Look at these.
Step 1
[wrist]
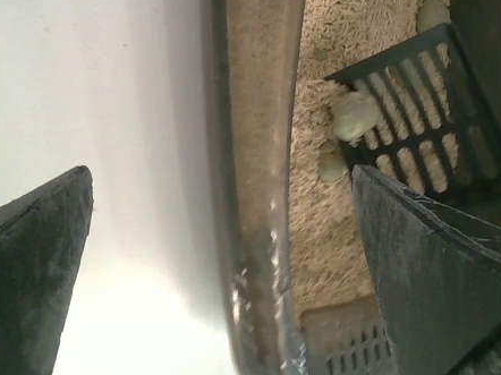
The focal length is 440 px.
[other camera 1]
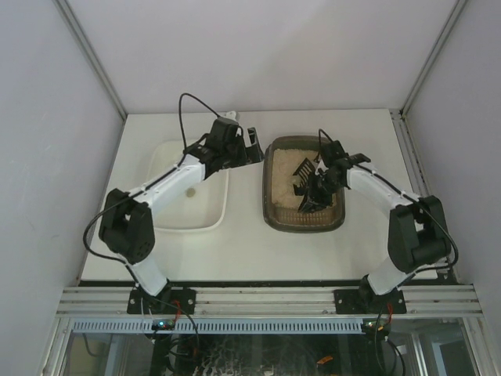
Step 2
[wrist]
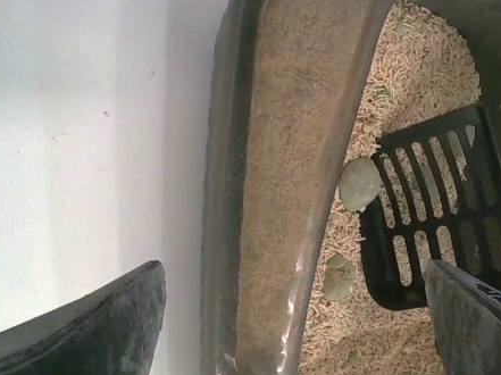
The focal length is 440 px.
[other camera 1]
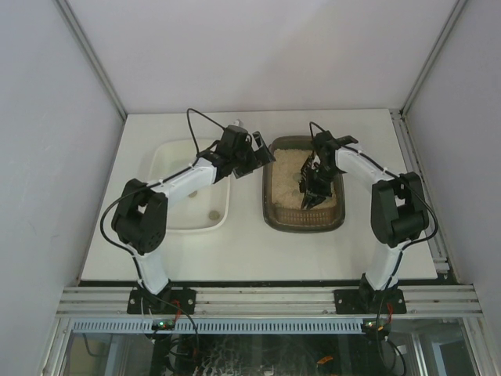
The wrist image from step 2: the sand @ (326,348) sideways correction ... Right by 2.0 centimeters
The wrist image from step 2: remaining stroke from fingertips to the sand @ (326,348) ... 4.6 centimeters
